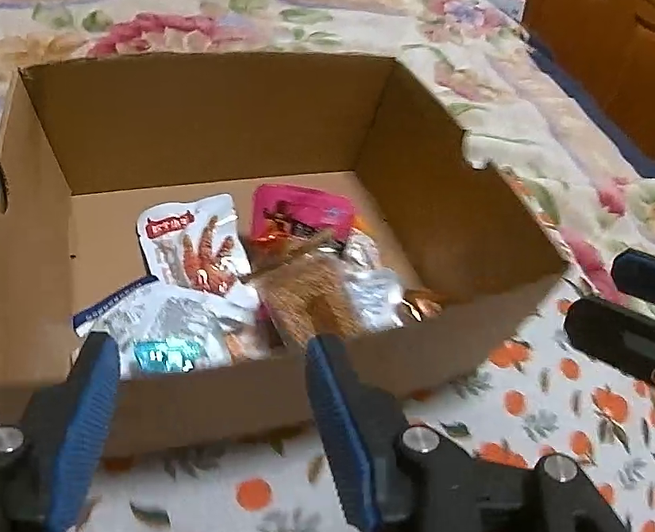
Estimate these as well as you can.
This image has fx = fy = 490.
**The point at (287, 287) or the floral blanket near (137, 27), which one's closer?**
point at (287, 287)

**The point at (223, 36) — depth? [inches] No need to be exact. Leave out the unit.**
27

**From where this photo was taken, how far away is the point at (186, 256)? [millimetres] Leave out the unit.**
334

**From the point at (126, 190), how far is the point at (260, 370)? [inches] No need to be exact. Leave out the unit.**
10

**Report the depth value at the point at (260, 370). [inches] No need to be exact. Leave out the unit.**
8

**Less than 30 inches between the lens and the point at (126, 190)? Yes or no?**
Yes.

